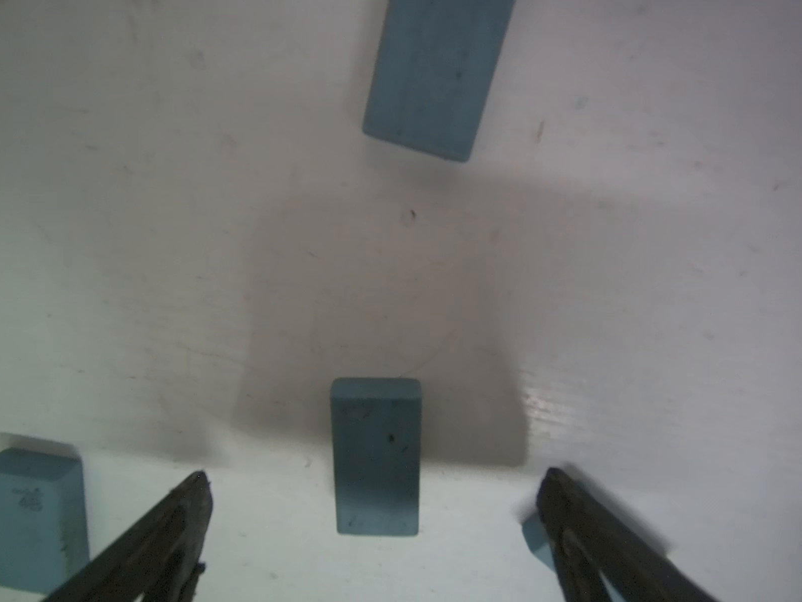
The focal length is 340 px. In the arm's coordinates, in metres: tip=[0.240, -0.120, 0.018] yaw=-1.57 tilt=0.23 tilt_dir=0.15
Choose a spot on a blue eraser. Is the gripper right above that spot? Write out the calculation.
Blue eraser: pixel (375, 458)
Spot straight below the gripper: (377, 484)
Error right in the image ≈ 0.000 m
Error up in the image ≈ 0.008 m
Image right, in the arm's axes = (cos(yaw), sin(yaw)) = (cos(-1.57), sin(-1.57)) = (0.001, -1.000)
Image up, in the arm's axes = (-sin(yaw), cos(yaw)) = (1.000, 0.001)
Move = error right × image right + error up × image up = 0.000 × (0.001, -1.000) + 0.008 × (1.000, 0.001) = (0.008, 0.000) m
Goal = tip + move = (0.240, -0.120) + (0.008, 0.000) = (0.248, -0.120) m
Length of the move = √(0.008² + 0.000²) = 0.008 m
Lined up (within 0.02 m)? 0.008 < 0.02, so yes
